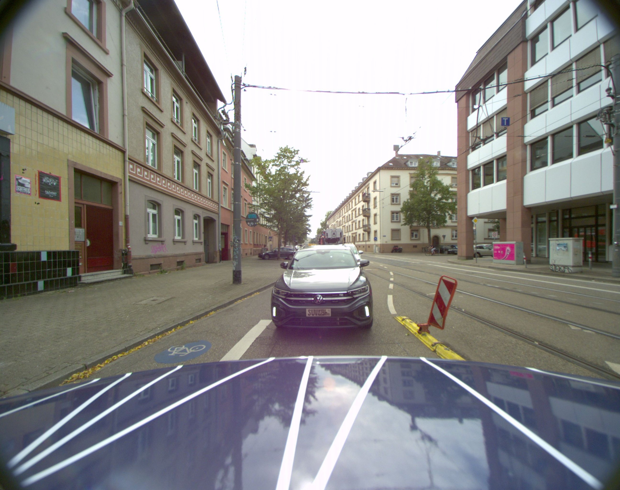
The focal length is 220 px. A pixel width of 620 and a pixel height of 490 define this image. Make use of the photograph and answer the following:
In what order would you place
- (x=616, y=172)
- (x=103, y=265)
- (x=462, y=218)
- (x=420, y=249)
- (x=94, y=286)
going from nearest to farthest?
(x=94, y=286), (x=103, y=265), (x=616, y=172), (x=462, y=218), (x=420, y=249)

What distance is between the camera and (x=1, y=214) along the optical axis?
5108mm

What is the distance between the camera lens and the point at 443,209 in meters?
32.7

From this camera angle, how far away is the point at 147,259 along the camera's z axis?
989 centimetres

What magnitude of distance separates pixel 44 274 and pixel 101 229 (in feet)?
8.21

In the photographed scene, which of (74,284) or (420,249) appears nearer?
(74,284)

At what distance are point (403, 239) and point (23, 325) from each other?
4117 cm

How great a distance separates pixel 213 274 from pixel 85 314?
7.27m

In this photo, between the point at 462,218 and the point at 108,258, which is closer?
the point at 108,258

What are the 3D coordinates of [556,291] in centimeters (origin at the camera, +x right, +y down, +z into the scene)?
(831, 149, 736)

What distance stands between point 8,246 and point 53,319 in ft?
8.29

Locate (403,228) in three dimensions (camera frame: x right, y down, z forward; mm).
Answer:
(16494, -3415, 38831)

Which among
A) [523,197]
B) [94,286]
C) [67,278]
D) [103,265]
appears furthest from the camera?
[523,197]

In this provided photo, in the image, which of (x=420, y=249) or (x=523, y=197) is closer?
(x=523, y=197)

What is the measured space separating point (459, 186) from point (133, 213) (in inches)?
945

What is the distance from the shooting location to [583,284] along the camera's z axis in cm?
892

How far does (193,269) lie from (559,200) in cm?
2201

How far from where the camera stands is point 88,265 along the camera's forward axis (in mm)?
7447

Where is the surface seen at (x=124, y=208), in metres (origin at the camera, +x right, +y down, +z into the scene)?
(-7.39, -1.55, 8.61)

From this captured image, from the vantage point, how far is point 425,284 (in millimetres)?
8810

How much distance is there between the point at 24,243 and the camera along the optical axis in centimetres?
559

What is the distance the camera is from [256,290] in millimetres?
8039

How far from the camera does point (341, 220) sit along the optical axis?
79.3 meters
